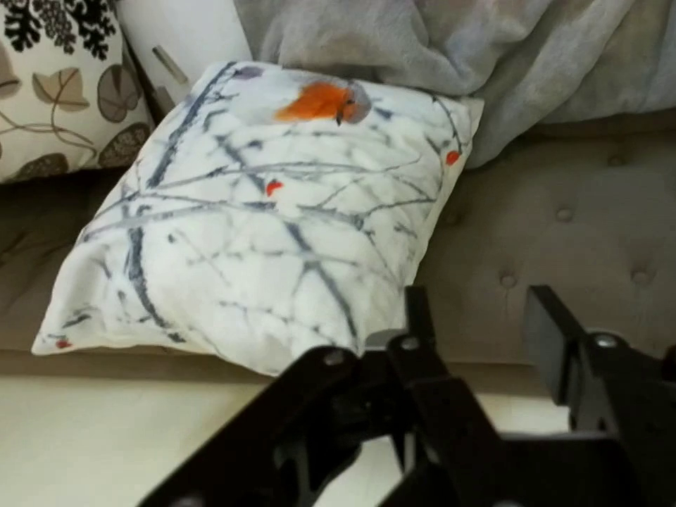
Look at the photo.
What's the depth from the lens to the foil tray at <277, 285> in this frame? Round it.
No foil tray in view, so I can't say.
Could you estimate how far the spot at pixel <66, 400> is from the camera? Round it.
0.86 m
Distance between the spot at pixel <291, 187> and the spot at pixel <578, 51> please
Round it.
0.37 m
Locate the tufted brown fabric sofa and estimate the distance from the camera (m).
<601, 267>, 0.58 m
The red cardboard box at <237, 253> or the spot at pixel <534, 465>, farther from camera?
I don't see a red cardboard box.
